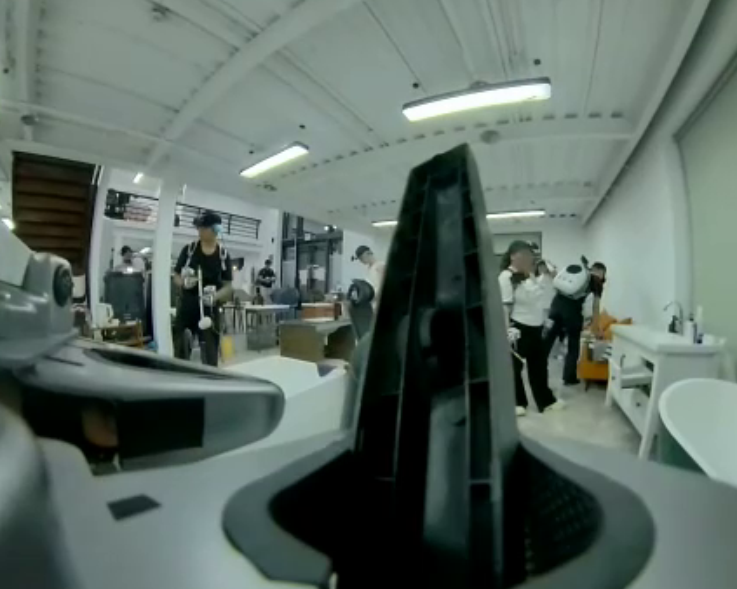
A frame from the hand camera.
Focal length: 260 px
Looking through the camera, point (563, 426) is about 1.5 metres away.
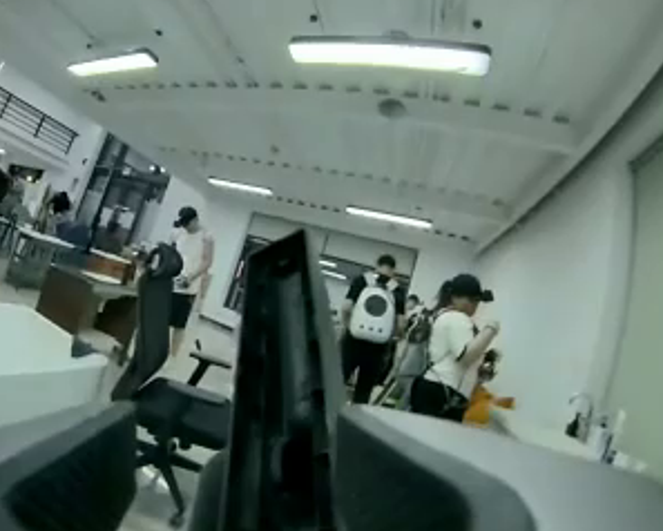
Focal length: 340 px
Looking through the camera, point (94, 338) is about 2.4 metres away.
